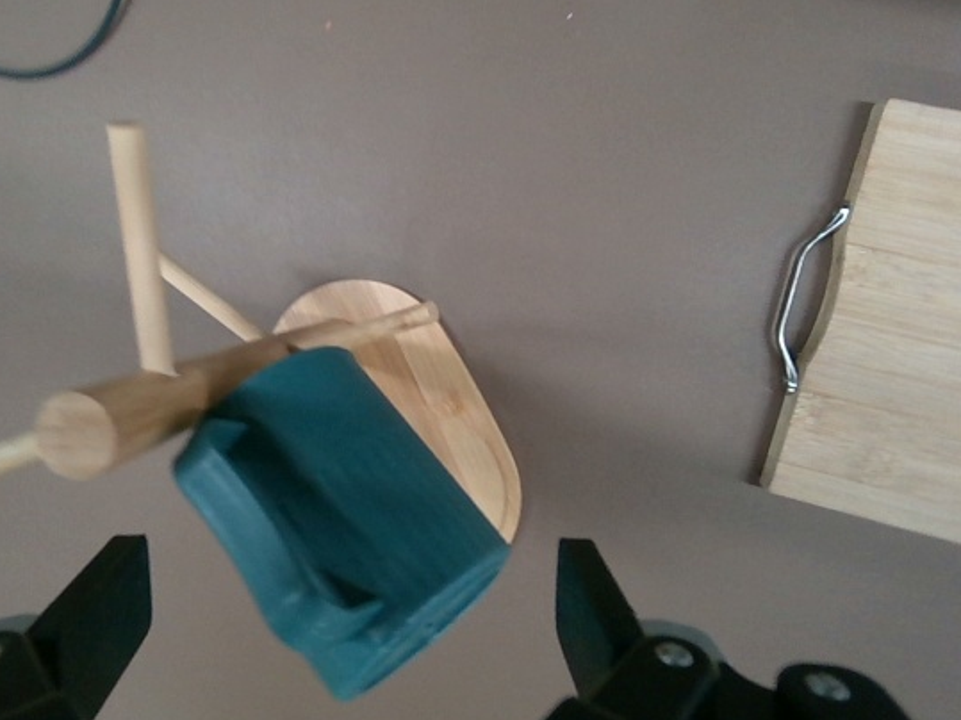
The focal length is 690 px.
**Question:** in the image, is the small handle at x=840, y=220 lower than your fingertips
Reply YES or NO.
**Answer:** NO.

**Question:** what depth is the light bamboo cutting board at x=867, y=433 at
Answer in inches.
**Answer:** Roughly 15.9 inches.

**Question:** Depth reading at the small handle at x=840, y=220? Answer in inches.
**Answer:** Roughly 15.9 inches.

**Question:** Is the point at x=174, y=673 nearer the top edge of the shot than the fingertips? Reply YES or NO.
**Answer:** NO.

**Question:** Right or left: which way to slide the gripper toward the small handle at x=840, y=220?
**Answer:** Looks like right.

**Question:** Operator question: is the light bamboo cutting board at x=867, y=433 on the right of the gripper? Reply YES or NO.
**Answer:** YES

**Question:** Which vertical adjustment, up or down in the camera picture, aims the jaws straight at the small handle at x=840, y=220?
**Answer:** Up, in the image.

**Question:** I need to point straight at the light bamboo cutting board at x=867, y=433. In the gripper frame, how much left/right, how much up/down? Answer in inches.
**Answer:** Move the gripper 11.3 inches right and 1.1 inches down.

